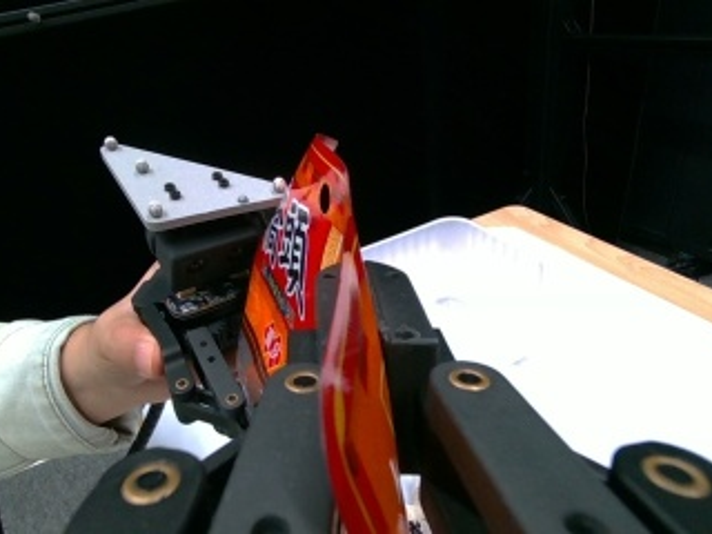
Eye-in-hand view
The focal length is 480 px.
Query: Is point 154,196 at a shallower depth than point 684,181?
Result: Yes
Query: Is point 579,107 or is point 154,143 the farther one from the camera?
Result: point 579,107
Query: Depth to point 212,170, please. Report lengths in cm.
Result: 20.3
Query: Quick one: depth of point 706,83, in cm?
Result: 136.6
